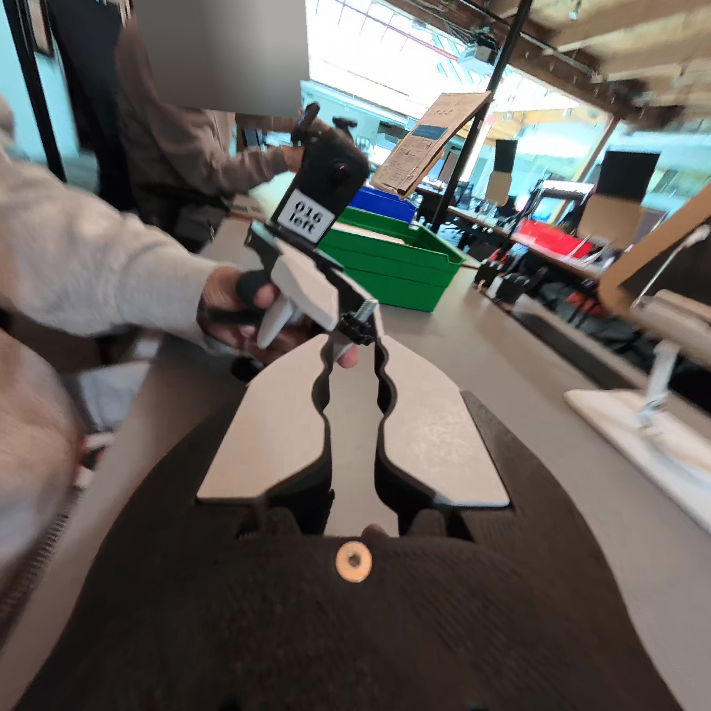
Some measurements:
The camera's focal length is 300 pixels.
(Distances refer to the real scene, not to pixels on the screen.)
spatial distance pixel 29,114 to pixel 521,232 - 4.85 m
farther-by pixel 322,26 vs pixel 521,232 - 2.47 m
pixel 687,334 to pixel 315,168 depth separation - 0.05 m
distance from pixel 687,334 to pixel 538,272 - 0.42 m
farther one between pixel 29,114 and pixel 538,272 - pixel 29,114
pixel 490,260 observed depth - 0.76 m
3D distance between pixel 490,260 and pixel 315,168 - 0.66 m
